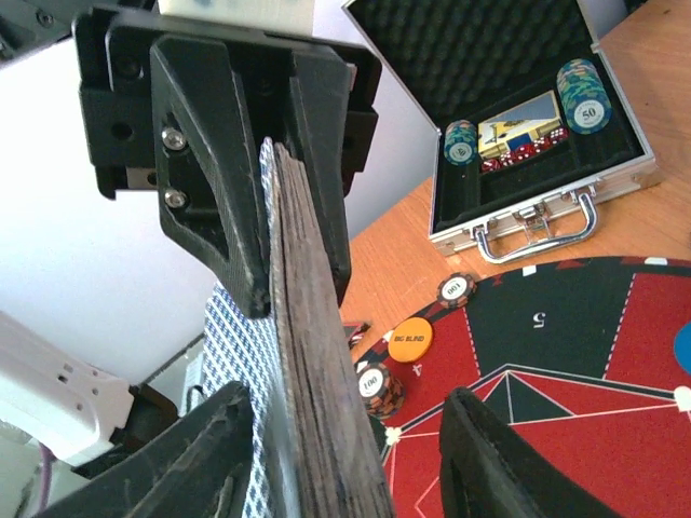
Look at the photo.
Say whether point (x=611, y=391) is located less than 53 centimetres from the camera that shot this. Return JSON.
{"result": true}
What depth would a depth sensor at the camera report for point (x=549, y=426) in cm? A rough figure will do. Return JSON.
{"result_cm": 28}
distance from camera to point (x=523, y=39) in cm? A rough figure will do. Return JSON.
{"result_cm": 48}
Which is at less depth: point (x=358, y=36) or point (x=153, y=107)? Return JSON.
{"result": "point (x=153, y=107)"}
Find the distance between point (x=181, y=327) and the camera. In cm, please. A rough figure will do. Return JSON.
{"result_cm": 72}
